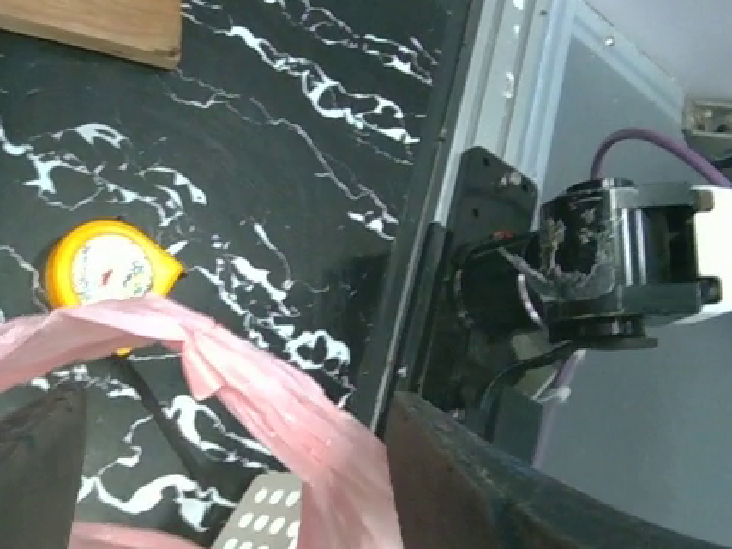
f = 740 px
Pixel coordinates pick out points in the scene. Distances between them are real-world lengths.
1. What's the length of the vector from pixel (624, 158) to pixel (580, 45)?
The straight-line distance between pixel (624, 158) and pixel (580, 45) is 3.9 in.
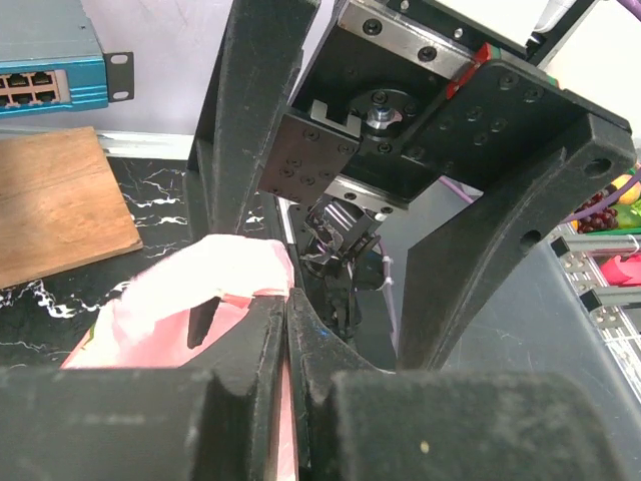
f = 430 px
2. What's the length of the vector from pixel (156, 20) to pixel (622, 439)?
The straight-line distance between pixel (156, 20) and pixel (622, 439) is 34.0 in.
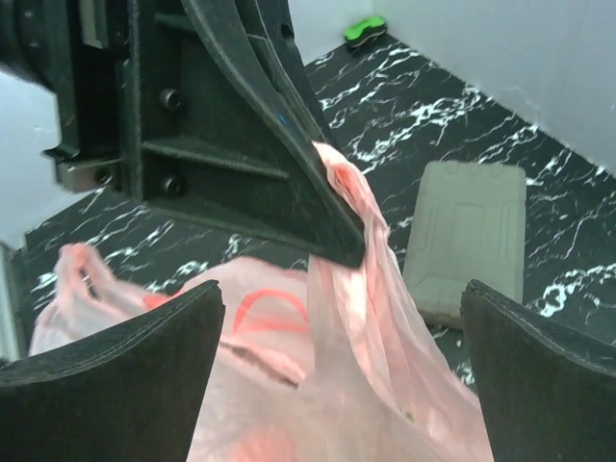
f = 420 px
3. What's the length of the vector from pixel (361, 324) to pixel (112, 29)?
The straight-line distance between pixel (361, 324) and pixel (112, 29) is 4.6 in.
